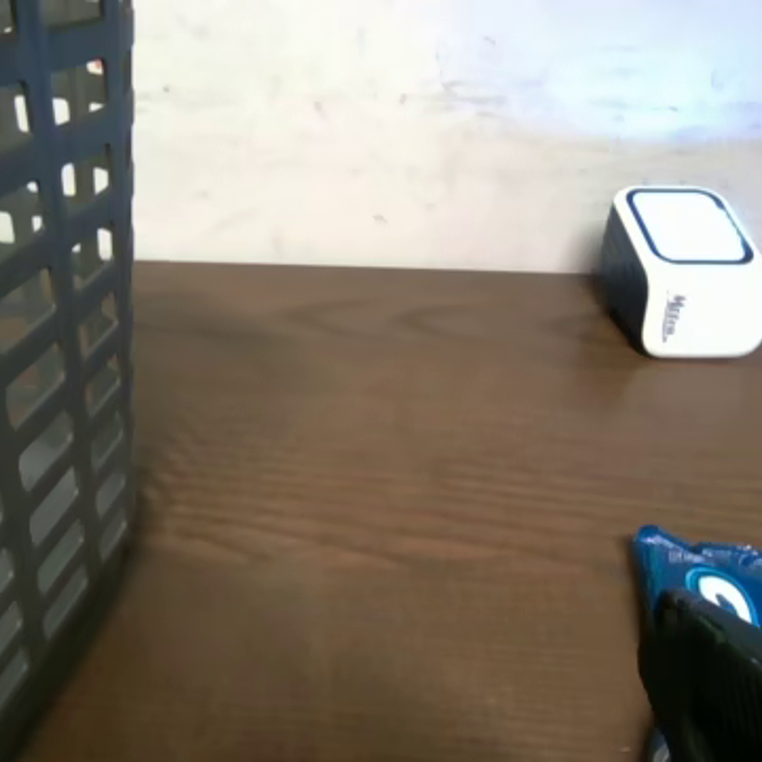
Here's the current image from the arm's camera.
- I need to line up with the blue Oreo pack at pixel [739, 574]. How far sideways (metres)?
- Right by 0.180 metres.
- Moving forward 0.1 metres along where it's aimed, does the hand stay short of the blue Oreo pack at pixel [739, 574]? Write 1 for yes and 0 for no.
- 1
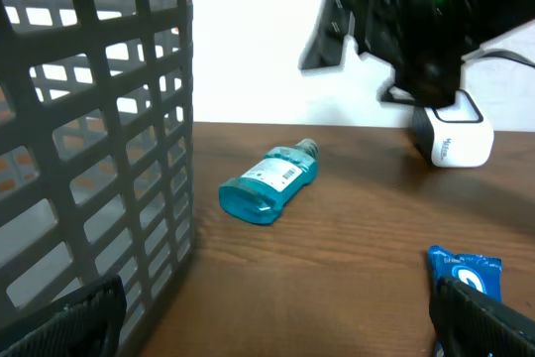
- I need to line up with the blue mouthwash bottle at pixel [255, 194]. How far sideways (metres)?
- Left by 0.022 metres.
- Moving forward 0.15 metres along where it's aimed, does the hand stay short of the blue mouthwash bottle at pixel [255, 194]? Write 1 for yes and 0 for no.
- 1
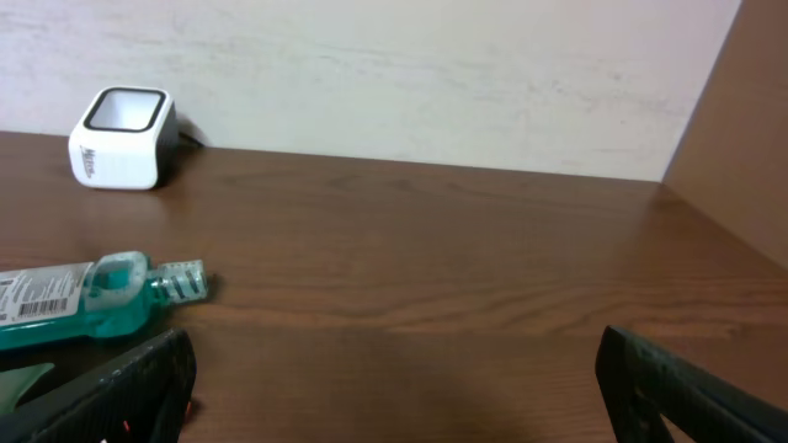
- I need to line up with the bottle at pixel [83, 299]. How far sideways (metres)?
- Left by 0.204 metres.
- Moving forward 0.3 metres along where it's aimed, does the hand stay short of the bottle at pixel [83, 299]? Write 1 for yes and 0 for no.
- 0
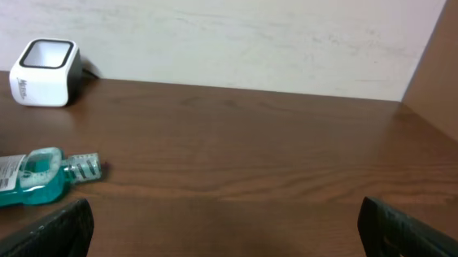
- I need to line up with the bottle at pixel [28, 180]. How far sideways (metres)?
- Left by 0.195 metres.
- Moving forward 0.1 metres along where it's aimed, does the hand stay short of the bottle at pixel [28, 180]? Write 1 for yes and 0 for no.
- 1
